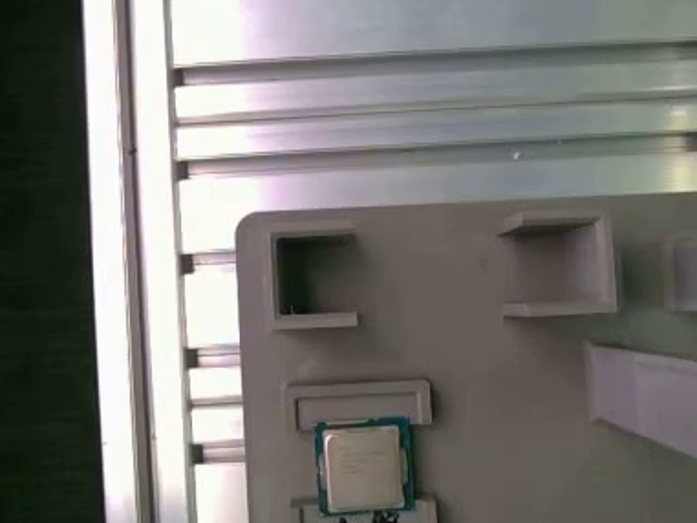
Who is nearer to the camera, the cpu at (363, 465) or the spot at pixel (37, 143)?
The cpu at (363, 465).
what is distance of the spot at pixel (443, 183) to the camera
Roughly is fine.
31 cm.
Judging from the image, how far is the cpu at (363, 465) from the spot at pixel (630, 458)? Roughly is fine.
11 cm.
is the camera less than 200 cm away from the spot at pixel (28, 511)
Yes.
